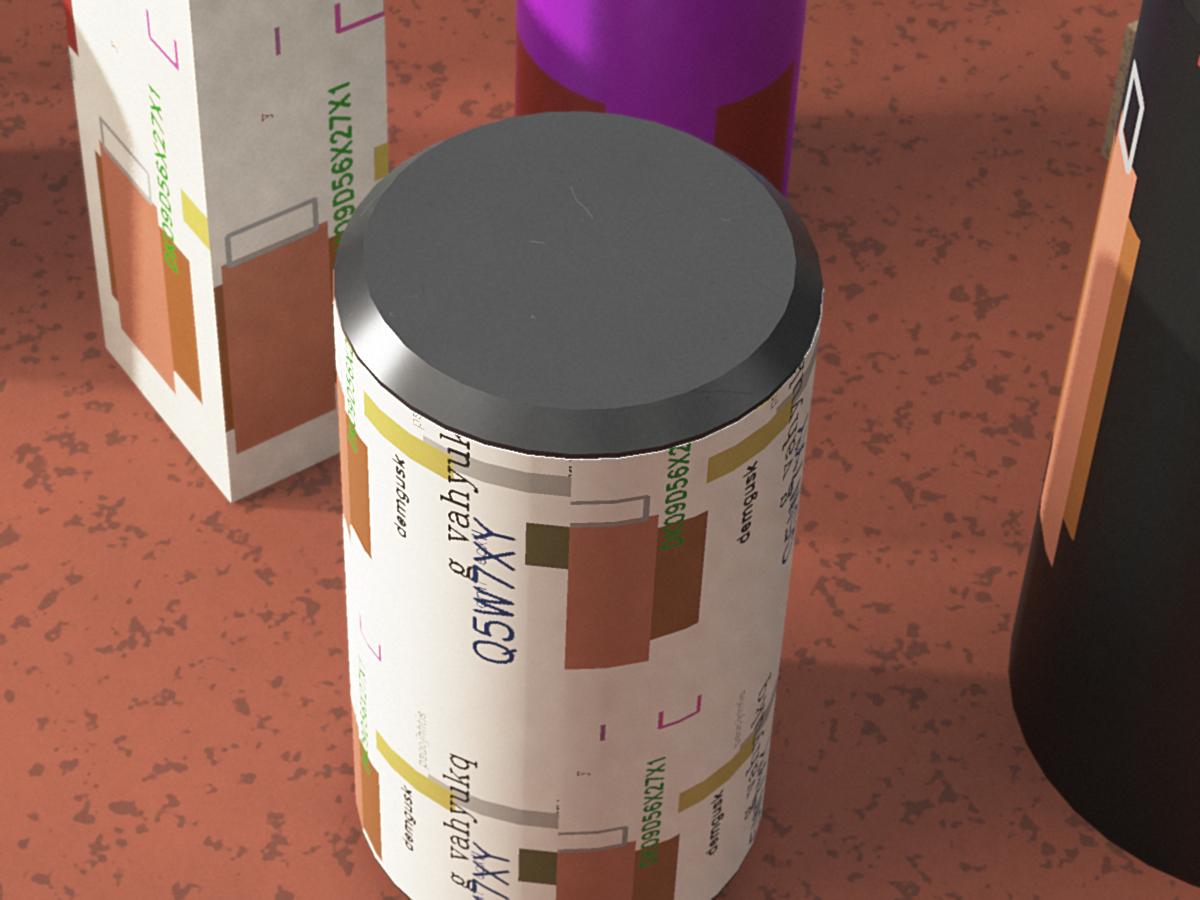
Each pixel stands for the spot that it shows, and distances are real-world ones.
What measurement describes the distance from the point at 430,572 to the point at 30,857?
0.110 metres

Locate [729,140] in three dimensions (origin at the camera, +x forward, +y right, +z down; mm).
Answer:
(548, 24, -56)

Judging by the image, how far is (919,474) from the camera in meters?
0.545

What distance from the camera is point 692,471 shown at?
0.392 metres

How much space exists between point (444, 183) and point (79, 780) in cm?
13.6

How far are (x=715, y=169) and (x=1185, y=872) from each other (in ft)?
0.486

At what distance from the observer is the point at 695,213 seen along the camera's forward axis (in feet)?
1.345

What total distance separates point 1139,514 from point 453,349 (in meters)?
0.113

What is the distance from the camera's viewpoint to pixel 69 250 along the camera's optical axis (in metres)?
0.578

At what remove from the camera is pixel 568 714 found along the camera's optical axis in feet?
1.389

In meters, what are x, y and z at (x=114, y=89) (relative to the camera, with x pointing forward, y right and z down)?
(0.496, -0.080, -0.059)

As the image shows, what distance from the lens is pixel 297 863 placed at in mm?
483

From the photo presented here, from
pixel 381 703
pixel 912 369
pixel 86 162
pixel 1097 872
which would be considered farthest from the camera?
pixel 912 369

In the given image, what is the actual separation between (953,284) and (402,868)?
17.6 cm

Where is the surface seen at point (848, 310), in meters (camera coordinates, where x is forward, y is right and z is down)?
(0.573, 0.047, -0.026)

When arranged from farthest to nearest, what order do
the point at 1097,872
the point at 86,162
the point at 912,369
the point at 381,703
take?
1. the point at 912,369
2. the point at 86,162
3. the point at 1097,872
4. the point at 381,703

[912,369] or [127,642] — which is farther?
[912,369]

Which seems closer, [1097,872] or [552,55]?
[1097,872]

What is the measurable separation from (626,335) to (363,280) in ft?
0.118

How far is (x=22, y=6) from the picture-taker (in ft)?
2.057

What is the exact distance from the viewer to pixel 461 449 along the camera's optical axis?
38.9 cm

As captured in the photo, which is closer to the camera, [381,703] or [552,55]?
[381,703]

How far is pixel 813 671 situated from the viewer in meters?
0.513
